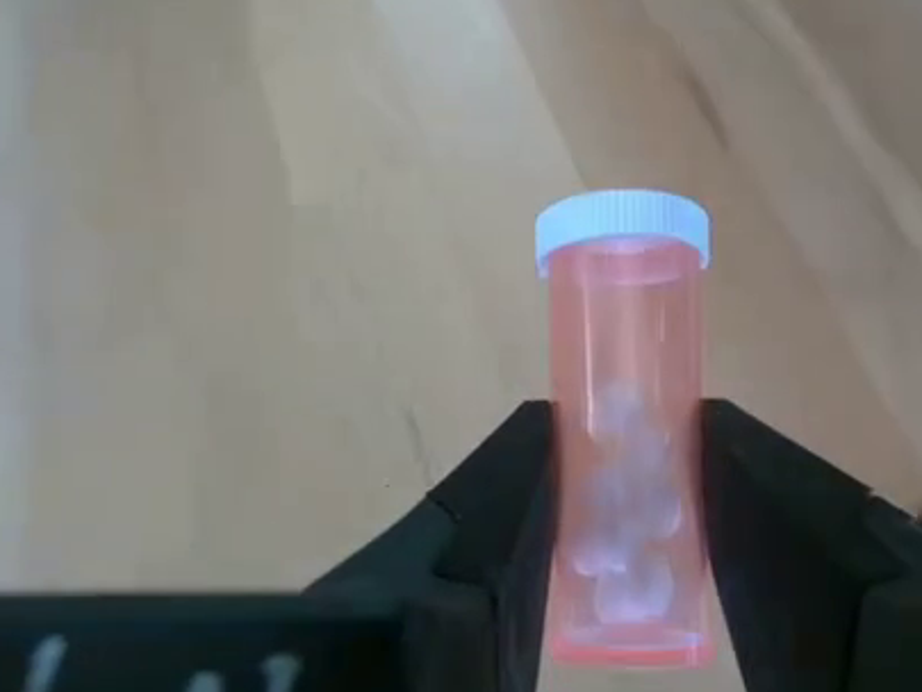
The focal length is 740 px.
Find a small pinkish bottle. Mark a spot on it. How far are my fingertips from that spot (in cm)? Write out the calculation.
Where the fingertips would meet: pixel (639, 431), depth ≈ 10.9 cm
Small pinkish bottle: pixel (624, 235), depth ≈ 10.9 cm
Ahead = object depth - fingertip depth = 10.9 - 10.9 = 0.0 cm
Right of the fingertips ≈ -0.2 cm
Down from the fingertips ≈ -2.9 cm
Distance = √(ahead² + right² + down²) = √(0.0² + (-0.2)² + (-2.9)²) = 2.9 cm
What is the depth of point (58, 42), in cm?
30.3
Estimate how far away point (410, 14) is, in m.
0.28
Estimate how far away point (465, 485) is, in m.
0.08
